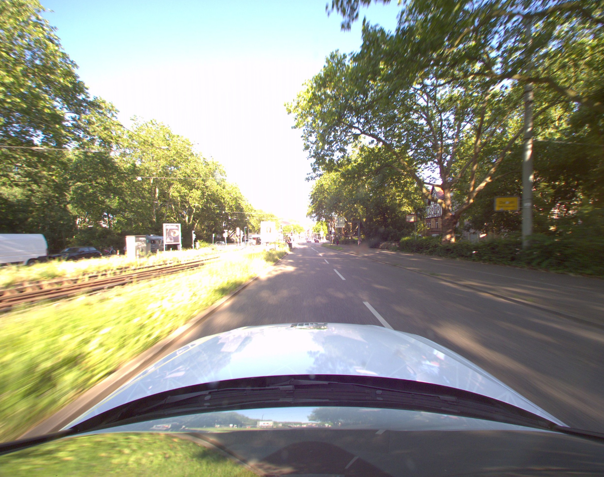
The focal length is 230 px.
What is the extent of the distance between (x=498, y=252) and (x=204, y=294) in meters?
13.7

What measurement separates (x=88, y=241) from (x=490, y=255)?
43735 mm

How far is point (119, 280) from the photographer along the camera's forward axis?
9414mm

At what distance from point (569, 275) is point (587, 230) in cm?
292

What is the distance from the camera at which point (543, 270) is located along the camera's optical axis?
29.4ft

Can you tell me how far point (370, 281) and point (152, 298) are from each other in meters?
6.54

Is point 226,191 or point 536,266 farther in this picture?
point 226,191

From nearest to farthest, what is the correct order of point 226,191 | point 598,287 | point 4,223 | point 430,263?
1. point 598,287
2. point 430,263
3. point 4,223
4. point 226,191

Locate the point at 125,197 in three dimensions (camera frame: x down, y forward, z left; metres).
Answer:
(-6.33, 36.12, 28.82)

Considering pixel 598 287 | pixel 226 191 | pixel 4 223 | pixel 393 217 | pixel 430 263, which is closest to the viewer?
pixel 598 287

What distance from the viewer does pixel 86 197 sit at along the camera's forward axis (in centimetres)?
3582

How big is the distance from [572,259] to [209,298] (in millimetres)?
11962

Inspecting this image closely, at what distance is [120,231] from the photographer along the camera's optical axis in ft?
113

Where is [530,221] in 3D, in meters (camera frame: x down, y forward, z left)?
(-0.69, 9.94, -9.85)

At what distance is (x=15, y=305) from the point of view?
19.1 feet

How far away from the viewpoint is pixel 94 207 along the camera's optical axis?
3850 centimetres

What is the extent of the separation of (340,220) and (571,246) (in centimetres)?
3435

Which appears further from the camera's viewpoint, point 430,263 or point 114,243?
point 114,243

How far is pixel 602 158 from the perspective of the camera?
46.2 feet

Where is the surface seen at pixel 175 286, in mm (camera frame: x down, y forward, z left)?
(1482, 6872, 3966)

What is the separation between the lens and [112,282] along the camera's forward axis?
9.07 m

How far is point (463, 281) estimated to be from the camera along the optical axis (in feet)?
25.3

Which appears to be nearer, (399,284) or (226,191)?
(399,284)
